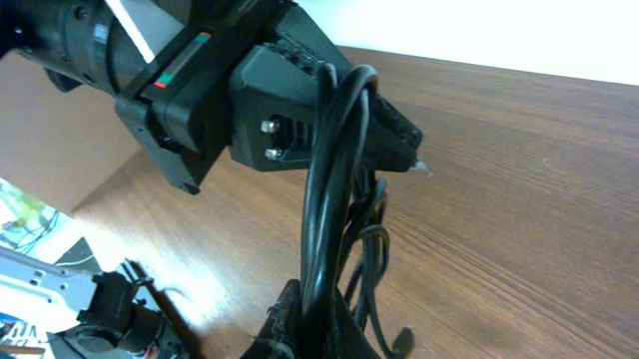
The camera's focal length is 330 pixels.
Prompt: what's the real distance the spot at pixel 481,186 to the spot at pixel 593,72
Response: 28.9 centimetres

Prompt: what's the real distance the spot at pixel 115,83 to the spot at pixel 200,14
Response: 5.1 centimetres

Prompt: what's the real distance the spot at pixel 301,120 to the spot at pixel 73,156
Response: 95.2 centimetres

